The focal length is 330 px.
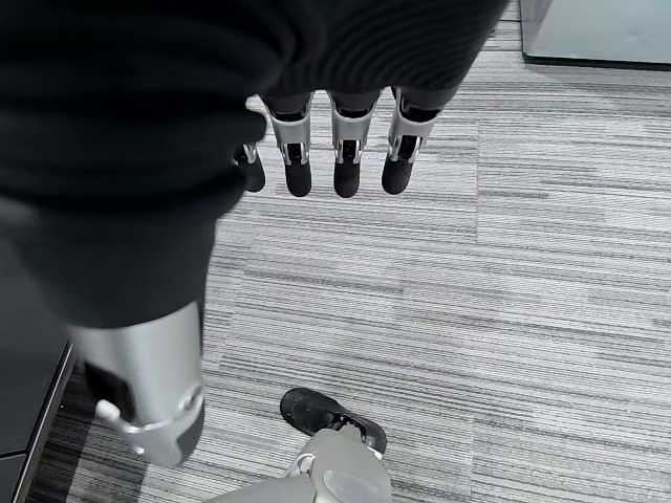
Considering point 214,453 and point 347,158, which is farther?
point 214,453

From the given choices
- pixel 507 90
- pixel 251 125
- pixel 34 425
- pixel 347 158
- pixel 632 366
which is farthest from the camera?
pixel 507 90

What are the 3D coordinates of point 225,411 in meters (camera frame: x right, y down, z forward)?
(-0.171, 0.269, 0.606)

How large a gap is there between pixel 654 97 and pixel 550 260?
463 millimetres

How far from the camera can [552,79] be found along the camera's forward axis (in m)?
0.750

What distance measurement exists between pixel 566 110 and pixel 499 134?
154 mm

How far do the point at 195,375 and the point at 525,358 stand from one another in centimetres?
63.8

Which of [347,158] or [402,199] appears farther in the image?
[402,199]

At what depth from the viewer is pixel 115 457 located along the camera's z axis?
605mm

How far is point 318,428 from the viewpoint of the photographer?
0.562 metres

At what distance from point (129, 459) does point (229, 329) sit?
286 mm

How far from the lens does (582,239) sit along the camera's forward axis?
0.624 meters

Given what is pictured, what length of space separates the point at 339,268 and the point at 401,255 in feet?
0.415

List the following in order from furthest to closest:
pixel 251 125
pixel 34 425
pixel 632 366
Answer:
pixel 632 366 > pixel 34 425 > pixel 251 125

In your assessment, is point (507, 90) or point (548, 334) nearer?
point (548, 334)

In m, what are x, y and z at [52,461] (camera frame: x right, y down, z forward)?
(-0.501, 0.372, 0.616)

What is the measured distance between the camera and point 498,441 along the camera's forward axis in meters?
0.537

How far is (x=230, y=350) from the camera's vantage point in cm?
64.2

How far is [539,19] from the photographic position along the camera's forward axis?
69.9cm

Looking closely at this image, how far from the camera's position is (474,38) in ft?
0.215

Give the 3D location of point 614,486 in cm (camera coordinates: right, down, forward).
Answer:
(45.3, 34.1, 49.5)

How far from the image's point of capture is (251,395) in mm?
609

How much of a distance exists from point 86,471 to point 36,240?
0.777m
